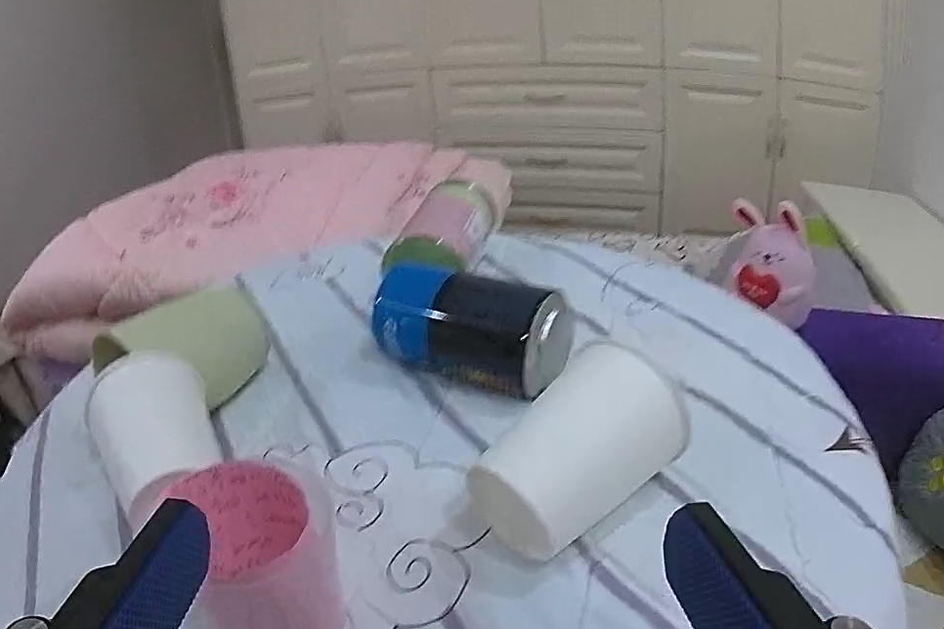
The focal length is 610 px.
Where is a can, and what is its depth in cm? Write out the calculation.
Position in the image: (489, 333)
Endpoints: (461, 381), (482, 276)
Apparent span = sqrt((482 - 461)^2 + (381 - 276)^2) = 107 px
Physical span ≈ 6.2 cm
Depth = focal length * physical span / apparent span = 610 * 6.2 / 107 = 35.3 cm
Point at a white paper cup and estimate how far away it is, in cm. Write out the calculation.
Position in the image: (608, 422)
Endpoints: (531, 406), (625, 500)
Apparent span = sqrt((625 - 531)^2 + (500 - 406)^2) = 133 px
Physical span ≈ 5.8 cm
Depth = focal length * physical span / apparent span = 610 * 5.8 / 133 = 26.6 cm
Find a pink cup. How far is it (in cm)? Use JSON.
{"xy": [272, 598], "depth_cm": 18.2}
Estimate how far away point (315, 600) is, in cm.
19.8
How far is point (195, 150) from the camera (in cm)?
333.1
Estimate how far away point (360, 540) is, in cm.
26.8
